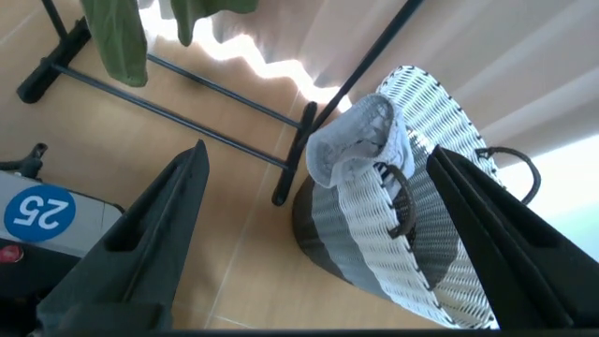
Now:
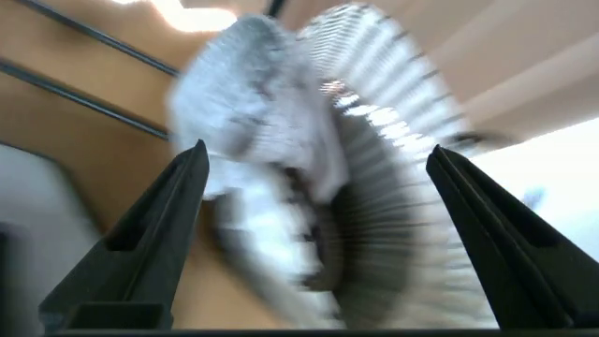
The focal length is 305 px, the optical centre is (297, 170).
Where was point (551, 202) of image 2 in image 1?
[563, 204]
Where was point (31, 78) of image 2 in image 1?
[174, 115]
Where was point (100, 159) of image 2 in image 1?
[216, 171]
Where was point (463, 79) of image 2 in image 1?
[482, 109]
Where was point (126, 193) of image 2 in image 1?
[234, 195]
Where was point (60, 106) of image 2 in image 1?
[191, 134]
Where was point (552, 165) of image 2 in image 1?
[562, 175]
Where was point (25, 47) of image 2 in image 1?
[170, 95]
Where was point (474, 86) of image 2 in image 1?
[492, 114]
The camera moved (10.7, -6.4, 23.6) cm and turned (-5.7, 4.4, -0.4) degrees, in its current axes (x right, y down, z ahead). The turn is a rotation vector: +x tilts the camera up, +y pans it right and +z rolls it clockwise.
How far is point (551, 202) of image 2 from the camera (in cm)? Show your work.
In image 1: (563, 204)
Lens distortion: small
With the camera's turn undone = (563, 204) rotated by (5.7, -4.4, 0.4) degrees = (523, 174)
Disparity in x = 523 - 551 = -28 px
Pixels from centre = 523 - 297 = 226 px
Depth = (focal length × move right - pixels from centre × move ahead) / disparity = (305 × 10.7 - 226 × 23.6) / (-28) = (3263.5 - 5333.6) / (-28) = -2070.1 / (-28) = 73.9 cm
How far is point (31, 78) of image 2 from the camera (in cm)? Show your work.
In image 1: (174, 115)
Lens distortion: too large to triangulate
Depth by eye ≈ 59.9 cm
